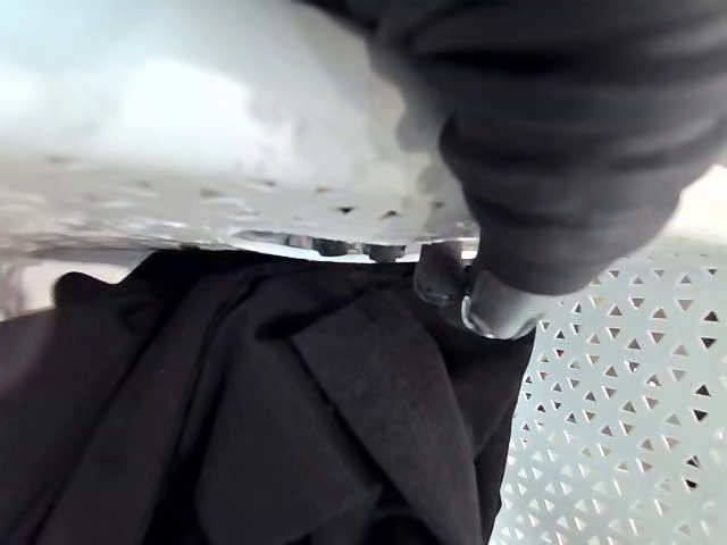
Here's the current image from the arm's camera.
Camera distance of pixel <103, 408>? Tell me briefly. The camera sees pixel <103, 408> at a depth of 4.4 inches.
Camera distance of pixel <72, 302>? Tell me briefly. The camera sees pixel <72, 302> at a depth of 5.4 inches.
Camera distance of pixel <10, 346>? Tell me briefly. The camera sees pixel <10, 346> at a depth of 4.6 inches.
